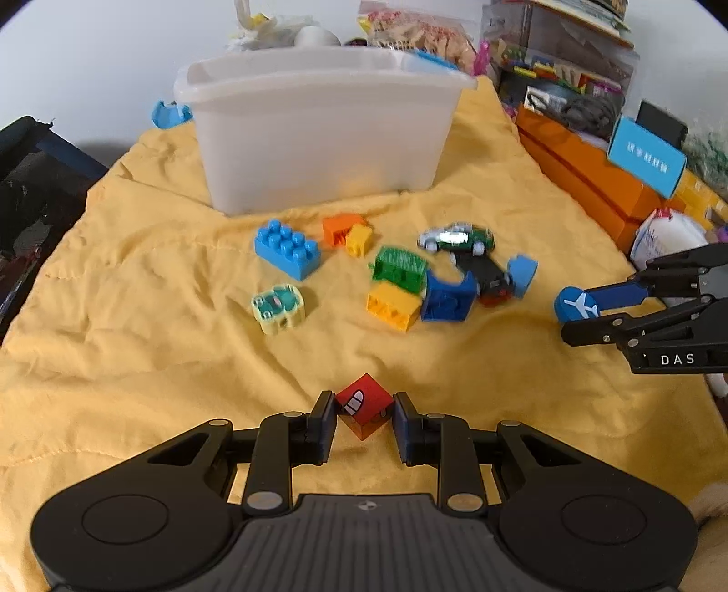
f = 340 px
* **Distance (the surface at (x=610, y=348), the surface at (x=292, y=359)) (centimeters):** 24
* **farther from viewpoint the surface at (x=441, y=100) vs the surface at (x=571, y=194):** surface at (x=571, y=194)
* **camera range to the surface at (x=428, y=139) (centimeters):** 29
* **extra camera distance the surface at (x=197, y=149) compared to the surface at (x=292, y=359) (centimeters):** 16
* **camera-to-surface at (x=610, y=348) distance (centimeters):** 21
